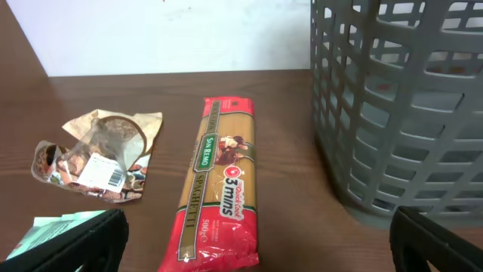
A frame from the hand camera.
<question>Let's figure out how wide the white label near (x=103, y=176) is. A rough figure will do.</question>
<answer>50 millimetres or so.</answer>
<question>Range to the spaghetti packet near (x=212, y=245)? A rough figure will do.</question>
<answer>The depth is 222 millimetres.</answer>
